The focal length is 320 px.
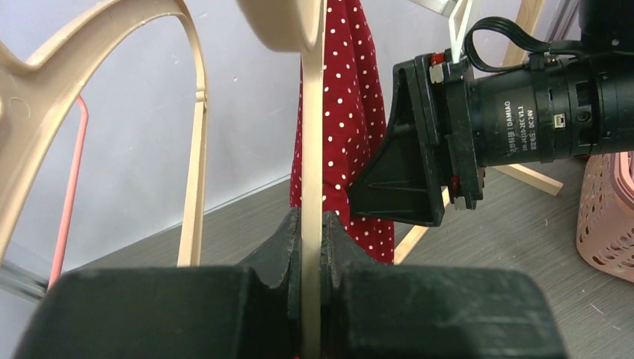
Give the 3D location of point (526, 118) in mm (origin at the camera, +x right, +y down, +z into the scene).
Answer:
(114, -34, 173)

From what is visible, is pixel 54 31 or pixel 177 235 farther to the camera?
pixel 177 235

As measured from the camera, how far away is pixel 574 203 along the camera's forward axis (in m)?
0.54

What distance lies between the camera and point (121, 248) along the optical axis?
24.27 inches

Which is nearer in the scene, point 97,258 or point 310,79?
point 310,79

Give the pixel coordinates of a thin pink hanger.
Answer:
[72,173]

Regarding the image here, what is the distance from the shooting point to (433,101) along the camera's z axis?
18.4 centimetres

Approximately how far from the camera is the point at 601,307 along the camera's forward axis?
0.43m

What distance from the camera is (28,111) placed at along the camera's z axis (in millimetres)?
109

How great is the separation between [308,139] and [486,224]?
52.4 centimetres

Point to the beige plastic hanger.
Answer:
(313, 149)

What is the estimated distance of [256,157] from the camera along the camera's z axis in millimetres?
616

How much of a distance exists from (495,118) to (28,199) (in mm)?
621

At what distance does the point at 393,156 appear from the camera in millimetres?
211

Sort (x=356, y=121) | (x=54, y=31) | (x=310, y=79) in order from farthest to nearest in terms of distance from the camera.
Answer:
(x=54, y=31) > (x=356, y=121) > (x=310, y=79)

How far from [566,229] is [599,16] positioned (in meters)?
0.48

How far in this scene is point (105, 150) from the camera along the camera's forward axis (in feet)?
1.59

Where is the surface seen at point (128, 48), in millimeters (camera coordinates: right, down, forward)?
(-242, -170, 410)

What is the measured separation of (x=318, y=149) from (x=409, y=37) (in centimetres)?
56.3
